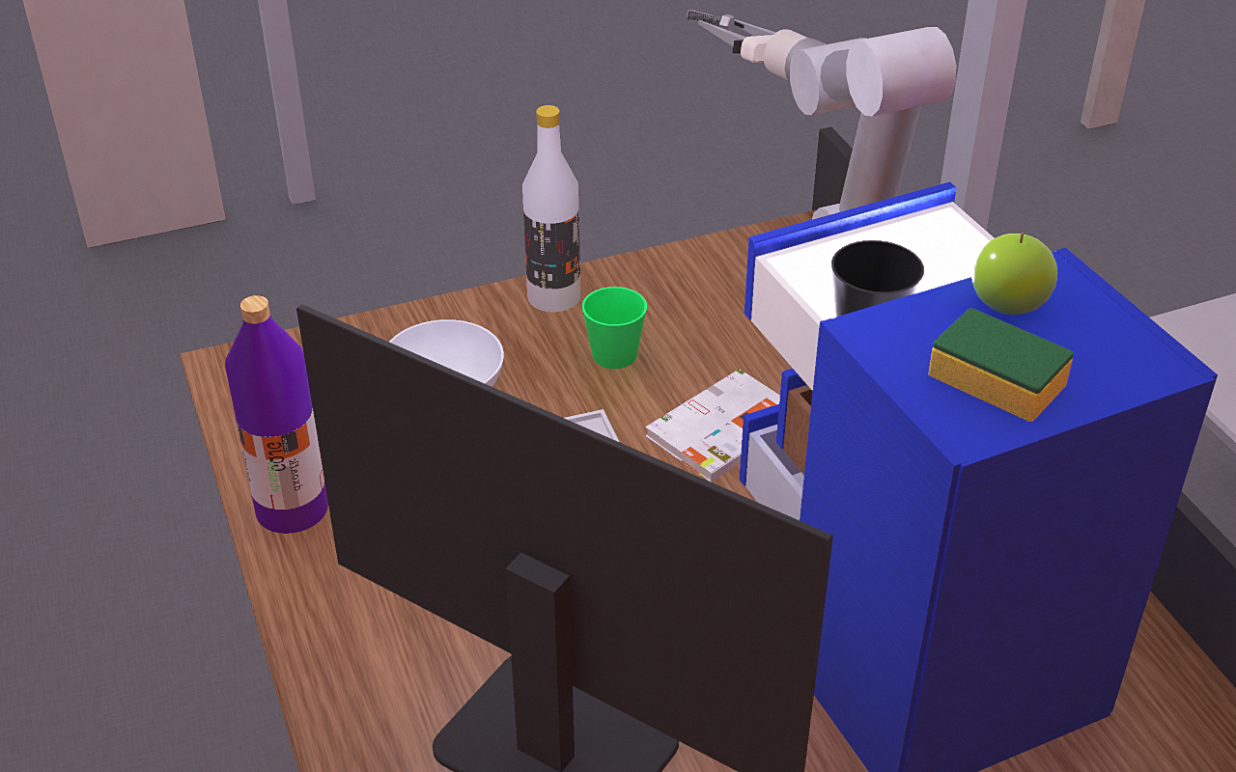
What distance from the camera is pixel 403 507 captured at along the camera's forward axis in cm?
156.4

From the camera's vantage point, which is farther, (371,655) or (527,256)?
(527,256)

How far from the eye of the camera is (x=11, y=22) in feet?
14.948

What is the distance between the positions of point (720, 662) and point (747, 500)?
203 millimetres

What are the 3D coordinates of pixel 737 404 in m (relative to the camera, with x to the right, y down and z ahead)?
(0.155, 0.024, 2.060)

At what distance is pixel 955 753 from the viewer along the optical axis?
1593 millimetres

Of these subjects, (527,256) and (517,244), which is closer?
(527,256)

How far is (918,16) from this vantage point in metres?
4.579

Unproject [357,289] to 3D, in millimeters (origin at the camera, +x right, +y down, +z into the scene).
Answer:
(-585, -218, 3565)

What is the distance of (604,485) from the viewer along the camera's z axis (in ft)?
4.481

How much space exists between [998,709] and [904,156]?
0.739m

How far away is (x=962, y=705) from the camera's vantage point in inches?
60.71

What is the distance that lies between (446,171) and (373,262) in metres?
0.415

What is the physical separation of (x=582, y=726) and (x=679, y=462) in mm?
435

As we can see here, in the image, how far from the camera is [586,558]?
4.722ft

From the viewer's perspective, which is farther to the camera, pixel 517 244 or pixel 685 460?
pixel 517 244

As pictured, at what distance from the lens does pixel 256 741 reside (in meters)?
2.604
